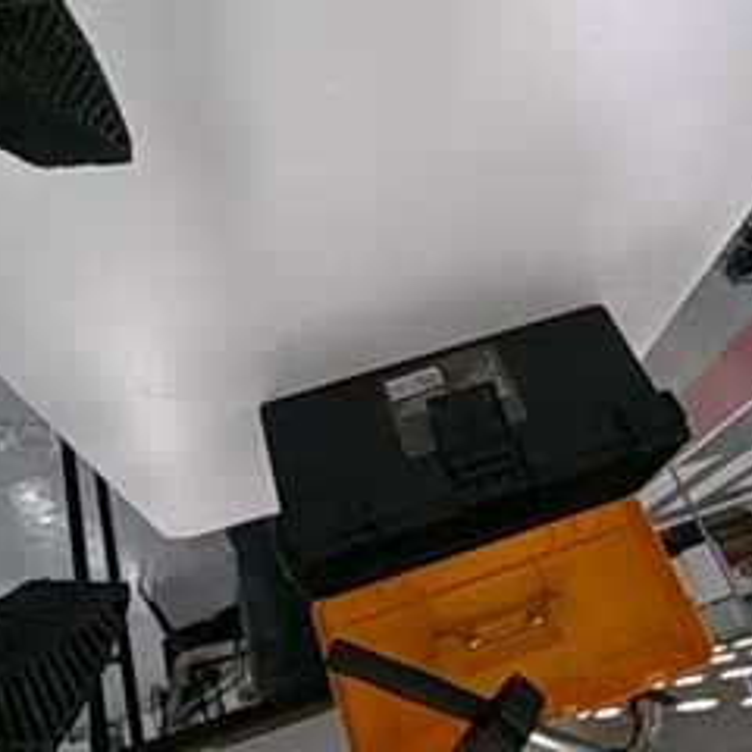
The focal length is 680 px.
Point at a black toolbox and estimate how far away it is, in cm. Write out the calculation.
Position in the image: (459, 446)
Opposite edges: (283, 505), (648, 383)
Size in the image = √((648 - 283)² + (505 - 383)²) = 385 px
Actual size ≈ 32.2 cm
Depth = focal length · actual size / size in the image = 680 · 32.2 / 385 = 56.9 cm
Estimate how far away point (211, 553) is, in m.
3.557
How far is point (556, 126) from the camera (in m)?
0.407
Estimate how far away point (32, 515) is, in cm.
255.3
